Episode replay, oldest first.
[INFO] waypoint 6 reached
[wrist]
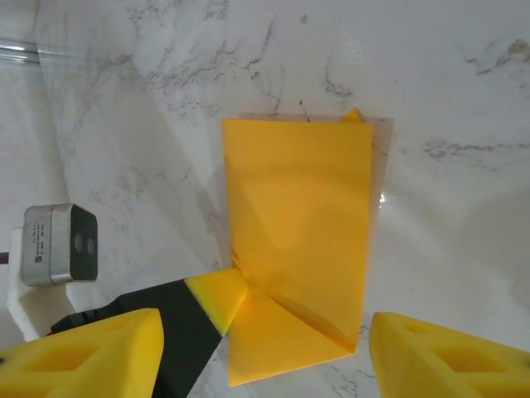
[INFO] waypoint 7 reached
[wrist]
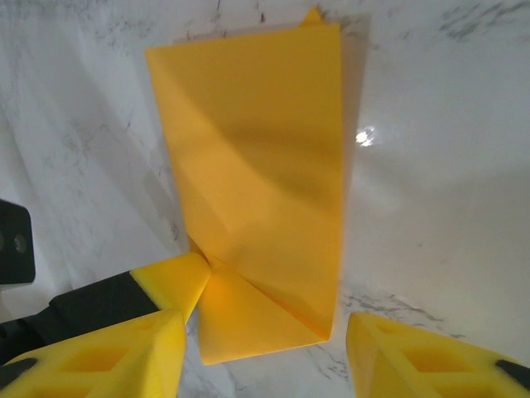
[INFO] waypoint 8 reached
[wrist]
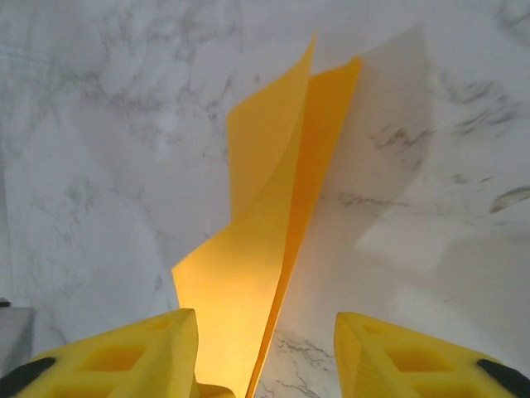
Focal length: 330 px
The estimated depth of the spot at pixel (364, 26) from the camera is 14 cm.
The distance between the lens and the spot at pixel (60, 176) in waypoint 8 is 38 cm.
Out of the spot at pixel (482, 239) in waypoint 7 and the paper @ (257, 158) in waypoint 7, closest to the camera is the spot at pixel (482, 239) in waypoint 7.
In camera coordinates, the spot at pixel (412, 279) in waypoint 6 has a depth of 13 cm.
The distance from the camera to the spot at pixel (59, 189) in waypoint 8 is 38 cm.
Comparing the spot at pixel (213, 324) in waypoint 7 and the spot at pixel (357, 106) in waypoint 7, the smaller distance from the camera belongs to the spot at pixel (357, 106) in waypoint 7.
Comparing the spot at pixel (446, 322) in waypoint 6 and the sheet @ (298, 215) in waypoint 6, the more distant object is the sheet @ (298, 215) in waypoint 6.
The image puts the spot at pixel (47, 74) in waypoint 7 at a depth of 29 cm.
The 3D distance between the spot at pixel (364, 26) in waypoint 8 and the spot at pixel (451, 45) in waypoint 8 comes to 4 cm.
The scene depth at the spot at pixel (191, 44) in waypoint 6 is 21 cm.
